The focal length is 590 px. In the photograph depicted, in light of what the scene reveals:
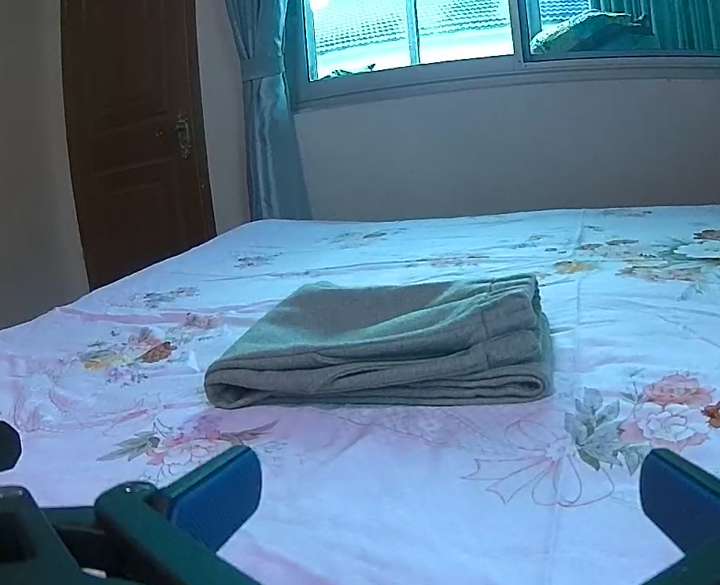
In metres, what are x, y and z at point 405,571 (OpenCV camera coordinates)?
(0.020, 0.142, 0.277)

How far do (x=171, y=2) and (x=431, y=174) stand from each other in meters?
1.294

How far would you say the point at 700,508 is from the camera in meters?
0.090

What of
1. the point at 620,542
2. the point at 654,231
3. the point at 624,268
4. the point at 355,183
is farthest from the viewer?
the point at 355,183

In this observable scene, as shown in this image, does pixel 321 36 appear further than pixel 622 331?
Yes

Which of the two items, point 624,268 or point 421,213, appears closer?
point 624,268

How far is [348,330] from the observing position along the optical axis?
23.42 inches

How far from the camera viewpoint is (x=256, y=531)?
32.4 centimetres

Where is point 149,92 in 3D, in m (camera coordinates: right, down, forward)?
(-0.895, -0.818, 2.235)

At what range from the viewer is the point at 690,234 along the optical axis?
0.962 metres

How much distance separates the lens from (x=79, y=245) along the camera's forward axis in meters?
2.596

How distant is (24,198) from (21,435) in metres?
2.258

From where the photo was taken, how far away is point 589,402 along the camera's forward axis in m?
0.418

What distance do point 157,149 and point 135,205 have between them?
268 millimetres

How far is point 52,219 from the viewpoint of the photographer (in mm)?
2468

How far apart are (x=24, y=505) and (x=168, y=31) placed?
2437 mm

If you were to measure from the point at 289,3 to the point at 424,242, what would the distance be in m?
1.345

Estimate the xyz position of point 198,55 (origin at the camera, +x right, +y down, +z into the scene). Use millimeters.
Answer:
(-654, -914, 2111)

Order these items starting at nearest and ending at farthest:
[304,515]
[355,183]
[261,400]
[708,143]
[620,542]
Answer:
1. [620,542]
2. [304,515]
3. [261,400]
4. [708,143]
5. [355,183]

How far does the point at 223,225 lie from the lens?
2.250 m

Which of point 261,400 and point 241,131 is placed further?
point 241,131

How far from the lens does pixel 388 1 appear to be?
6.499 feet

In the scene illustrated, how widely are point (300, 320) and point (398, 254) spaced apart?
1.576 feet
